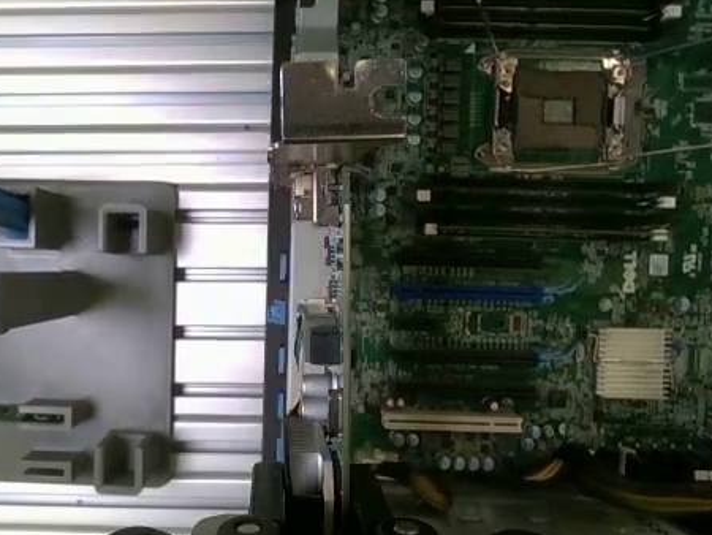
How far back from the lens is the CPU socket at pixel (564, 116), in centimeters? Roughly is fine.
Approximately 39 centimeters.
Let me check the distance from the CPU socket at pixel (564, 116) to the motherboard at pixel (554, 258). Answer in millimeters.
Around 89 millimeters, point to point.
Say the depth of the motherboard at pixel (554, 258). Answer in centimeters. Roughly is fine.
That's 39 centimeters.
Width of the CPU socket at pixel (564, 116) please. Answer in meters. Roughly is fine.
Somewhere near 0.08 meters.
